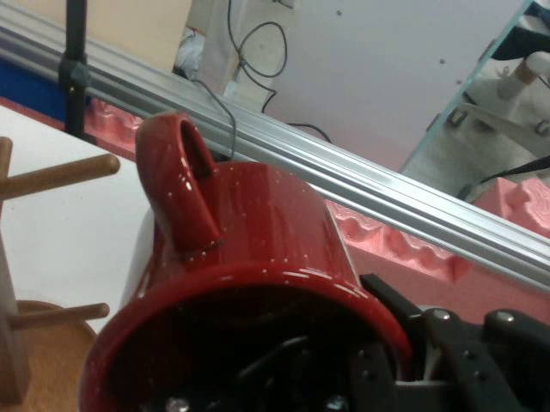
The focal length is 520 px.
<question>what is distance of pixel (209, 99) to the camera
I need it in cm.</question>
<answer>77.7 cm.</answer>
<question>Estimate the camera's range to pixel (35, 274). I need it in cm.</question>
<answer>48.9 cm.</answer>
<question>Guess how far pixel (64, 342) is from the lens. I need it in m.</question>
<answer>0.454 m.</answer>
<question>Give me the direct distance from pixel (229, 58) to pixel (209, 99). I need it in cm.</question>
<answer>13.7 cm.</answer>
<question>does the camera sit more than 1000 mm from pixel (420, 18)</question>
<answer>No.</answer>
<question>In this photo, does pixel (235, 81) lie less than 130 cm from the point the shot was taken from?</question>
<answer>Yes.</answer>
